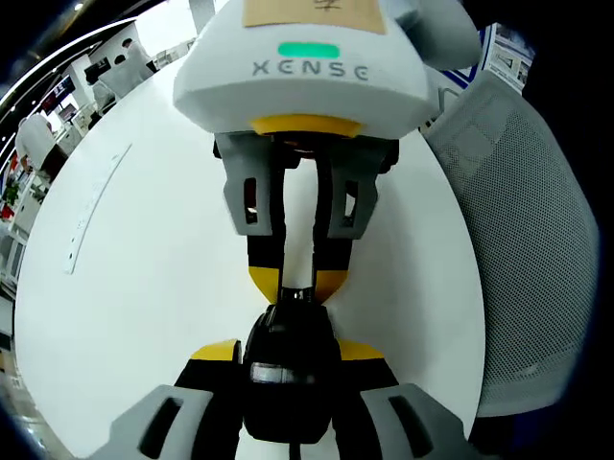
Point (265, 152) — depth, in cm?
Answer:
~9.9 centimetres
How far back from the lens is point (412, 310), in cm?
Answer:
~15.5 centimetres
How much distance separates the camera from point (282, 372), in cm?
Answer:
~7.5 centimetres
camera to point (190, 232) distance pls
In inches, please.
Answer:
~7.9 inches
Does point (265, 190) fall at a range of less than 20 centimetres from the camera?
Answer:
Yes
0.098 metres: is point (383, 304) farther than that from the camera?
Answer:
Yes
